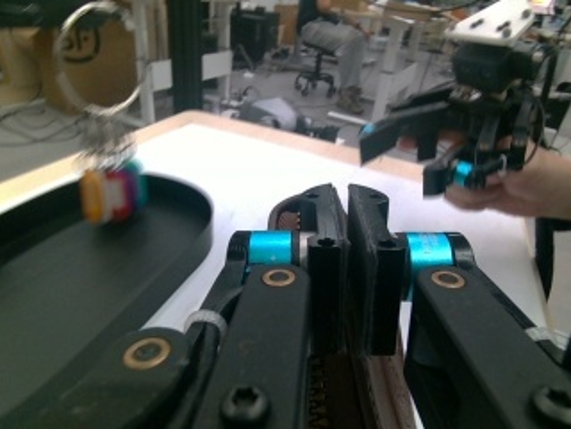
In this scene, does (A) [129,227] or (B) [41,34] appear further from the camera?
(B) [41,34]

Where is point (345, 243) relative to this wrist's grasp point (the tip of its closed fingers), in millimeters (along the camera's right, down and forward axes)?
(-3, 0, -24)

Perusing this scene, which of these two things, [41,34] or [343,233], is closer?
[343,233]

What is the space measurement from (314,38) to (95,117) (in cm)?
310.5

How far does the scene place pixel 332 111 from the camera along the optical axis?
116.61 inches

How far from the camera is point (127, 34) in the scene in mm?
2312

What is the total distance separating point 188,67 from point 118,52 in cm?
129.8

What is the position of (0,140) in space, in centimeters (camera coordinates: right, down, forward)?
(-137.3, -35.9, 192.8)

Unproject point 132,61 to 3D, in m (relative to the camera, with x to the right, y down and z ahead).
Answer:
(-0.930, -0.935, 2.403)

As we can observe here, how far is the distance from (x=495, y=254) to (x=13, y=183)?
0.53 meters

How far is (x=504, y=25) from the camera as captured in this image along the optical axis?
26.3 centimetres

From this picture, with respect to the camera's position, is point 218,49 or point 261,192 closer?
point 261,192

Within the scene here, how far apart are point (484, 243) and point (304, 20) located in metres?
3.20

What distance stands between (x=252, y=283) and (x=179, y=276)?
246 mm

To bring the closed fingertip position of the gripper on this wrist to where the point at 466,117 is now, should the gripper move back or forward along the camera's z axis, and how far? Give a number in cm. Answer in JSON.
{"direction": "forward", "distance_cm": 18.3}

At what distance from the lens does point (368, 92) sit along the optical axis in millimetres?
3285

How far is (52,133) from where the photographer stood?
2.06 metres

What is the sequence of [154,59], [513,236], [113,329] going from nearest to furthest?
[113,329], [513,236], [154,59]

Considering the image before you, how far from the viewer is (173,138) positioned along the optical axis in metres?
0.58

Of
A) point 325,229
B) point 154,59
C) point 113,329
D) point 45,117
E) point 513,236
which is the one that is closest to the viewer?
point 325,229

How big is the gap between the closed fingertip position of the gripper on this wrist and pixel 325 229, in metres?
0.02

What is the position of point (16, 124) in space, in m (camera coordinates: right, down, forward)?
(-1.425, -0.480, 2.116)

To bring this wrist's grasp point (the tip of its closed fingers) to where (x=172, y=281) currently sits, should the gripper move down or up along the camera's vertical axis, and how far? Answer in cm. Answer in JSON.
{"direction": "down", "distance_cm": 4.4}

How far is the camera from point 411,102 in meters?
0.33

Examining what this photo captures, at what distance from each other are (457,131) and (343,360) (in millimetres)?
264

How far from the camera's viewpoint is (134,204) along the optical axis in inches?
14.46

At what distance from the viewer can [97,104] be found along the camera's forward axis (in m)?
2.37
